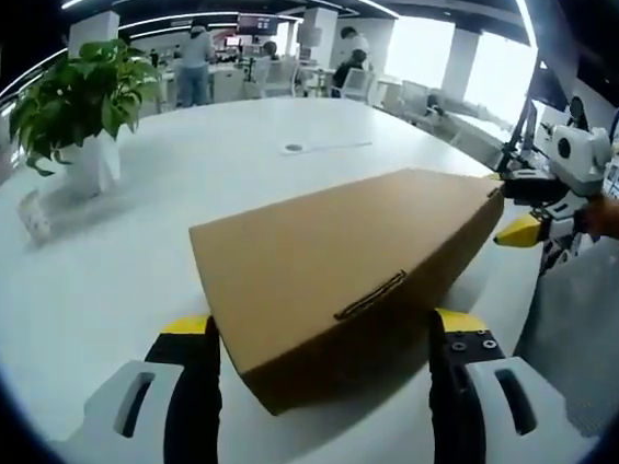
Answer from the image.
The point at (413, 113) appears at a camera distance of 128.7in.
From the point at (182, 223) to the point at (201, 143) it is 12.2in.
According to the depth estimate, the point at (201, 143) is 20.5in from the camera.
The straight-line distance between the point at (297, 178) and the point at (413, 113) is 151.1in.
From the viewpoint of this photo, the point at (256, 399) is 6.5in away.
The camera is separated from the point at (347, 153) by 21.9in.
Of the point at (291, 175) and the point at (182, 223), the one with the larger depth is the point at (291, 175).
